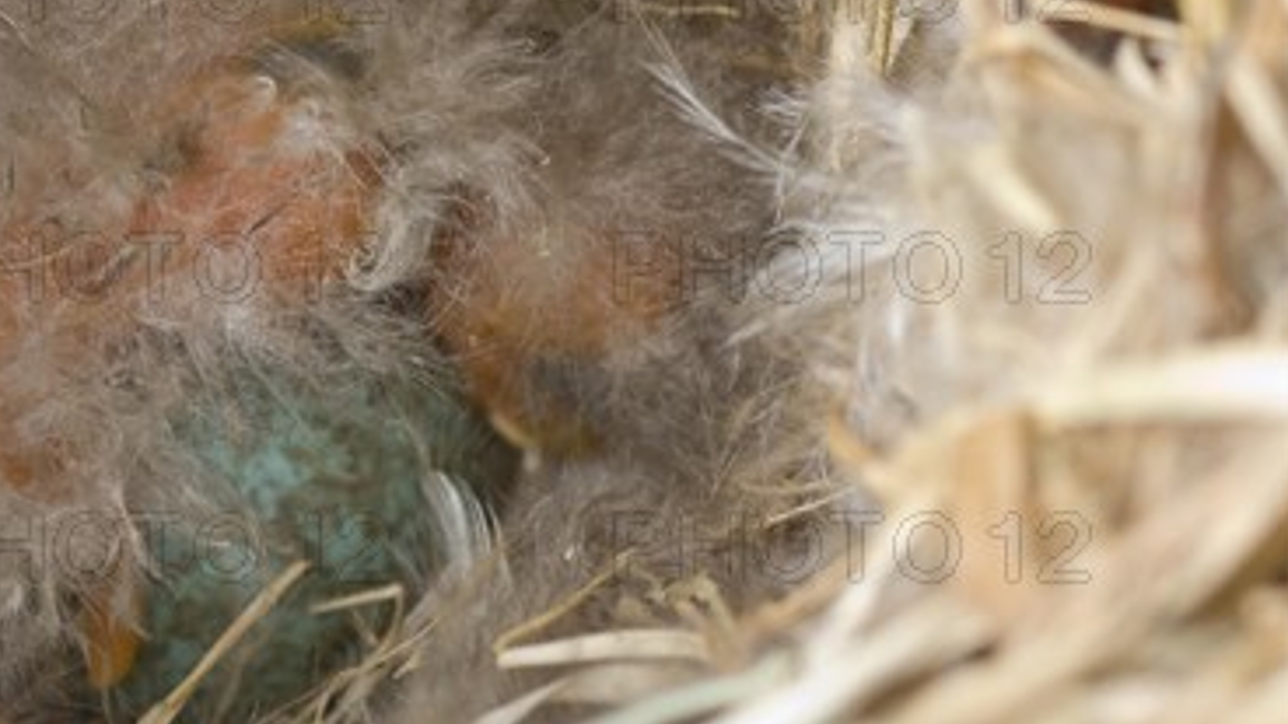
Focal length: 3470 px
The depth at the speckled egg at (292, 512) is 5.8 inches.
Taking depth into account, the speckled egg at (292, 512) and the point at (754, 554) are 0.8 inches apart.
In this image, the depth of the point at (414, 348) is roughly 5.9 inches.
In this photo, of the point at (1223, 257) and the point at (754, 554), the one closer to the camera is the point at (1223, 257).
The point at (355, 396) appears at a camera distance of 5.9 inches.
A straight line from the point at (414, 348) to the point at (1223, 257) would be 1.6 inches long.
